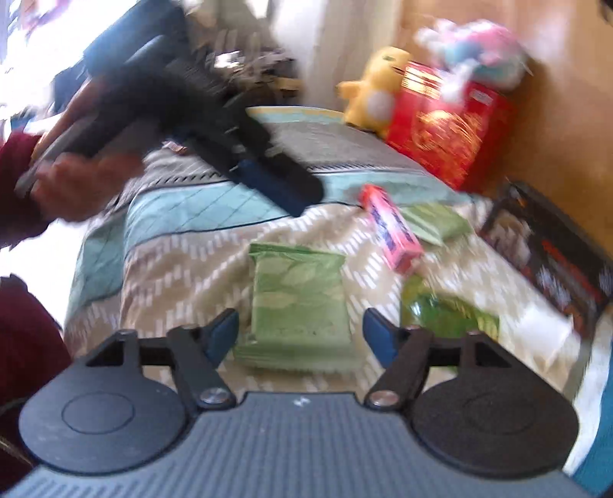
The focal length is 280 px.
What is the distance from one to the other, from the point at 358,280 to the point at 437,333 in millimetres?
69

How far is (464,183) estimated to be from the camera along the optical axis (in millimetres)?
436

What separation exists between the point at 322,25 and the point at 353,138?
450 millimetres

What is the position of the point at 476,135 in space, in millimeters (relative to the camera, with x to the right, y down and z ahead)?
(300, -184, 386)

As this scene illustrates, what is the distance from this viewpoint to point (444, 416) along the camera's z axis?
45mm

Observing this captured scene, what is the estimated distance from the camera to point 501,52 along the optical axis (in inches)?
11.27

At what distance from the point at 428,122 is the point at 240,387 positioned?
530 mm

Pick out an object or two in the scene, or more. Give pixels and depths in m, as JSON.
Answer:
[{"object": "light green packet", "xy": [297, 302], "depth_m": 0.135}]

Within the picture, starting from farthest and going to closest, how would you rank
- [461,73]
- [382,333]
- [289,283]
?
[461,73] > [289,283] > [382,333]

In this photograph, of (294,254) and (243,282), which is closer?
(294,254)

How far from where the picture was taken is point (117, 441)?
37 mm

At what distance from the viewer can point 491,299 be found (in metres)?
0.21

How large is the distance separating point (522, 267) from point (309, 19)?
0.85 m

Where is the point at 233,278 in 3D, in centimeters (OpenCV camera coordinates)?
(-4.2, 2.2, 18.1)

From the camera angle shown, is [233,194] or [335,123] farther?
[335,123]

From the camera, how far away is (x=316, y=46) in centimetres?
67.9

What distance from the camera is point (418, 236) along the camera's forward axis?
257 millimetres

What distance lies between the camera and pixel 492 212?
0.29 meters
